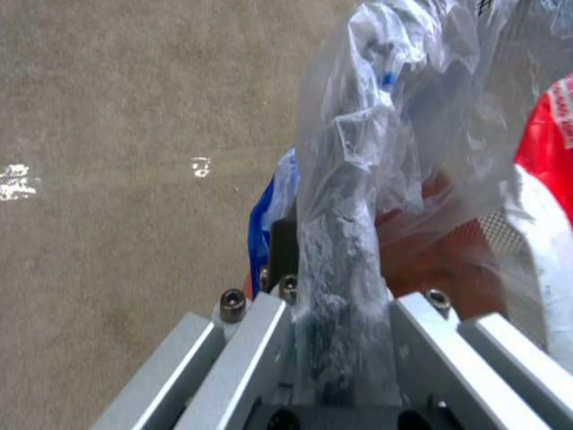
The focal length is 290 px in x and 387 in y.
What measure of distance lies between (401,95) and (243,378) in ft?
0.335

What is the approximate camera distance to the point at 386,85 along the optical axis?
0.114m

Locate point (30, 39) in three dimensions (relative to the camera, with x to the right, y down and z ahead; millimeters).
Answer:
(-421, -215, 481)

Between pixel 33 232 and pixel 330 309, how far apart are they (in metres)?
0.468

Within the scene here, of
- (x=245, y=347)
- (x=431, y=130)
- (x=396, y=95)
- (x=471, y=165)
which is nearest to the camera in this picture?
(x=245, y=347)

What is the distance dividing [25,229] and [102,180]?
10.6 centimetres

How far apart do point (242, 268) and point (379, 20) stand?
0.411m

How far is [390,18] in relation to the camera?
11.8 cm

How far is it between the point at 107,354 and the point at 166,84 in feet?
1.203

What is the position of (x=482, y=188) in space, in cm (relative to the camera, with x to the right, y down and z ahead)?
(11.4, -1.1, 16.8)

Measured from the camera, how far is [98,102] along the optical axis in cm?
49.1

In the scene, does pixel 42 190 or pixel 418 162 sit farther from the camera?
pixel 42 190

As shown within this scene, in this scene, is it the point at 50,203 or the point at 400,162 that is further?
the point at 50,203

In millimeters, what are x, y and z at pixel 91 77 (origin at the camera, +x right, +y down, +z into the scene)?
(-335, -174, 500)

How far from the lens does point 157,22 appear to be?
59.6 centimetres

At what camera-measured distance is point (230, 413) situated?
0.200 ft

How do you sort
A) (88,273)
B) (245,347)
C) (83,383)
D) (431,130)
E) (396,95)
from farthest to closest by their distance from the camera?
(88,273)
(83,383)
(431,130)
(396,95)
(245,347)

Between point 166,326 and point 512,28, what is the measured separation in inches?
17.26

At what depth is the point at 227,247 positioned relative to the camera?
1.620 ft

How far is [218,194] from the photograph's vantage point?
0.521 metres

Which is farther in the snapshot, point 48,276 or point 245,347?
point 48,276

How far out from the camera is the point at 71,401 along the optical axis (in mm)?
352

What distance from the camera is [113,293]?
0.407m
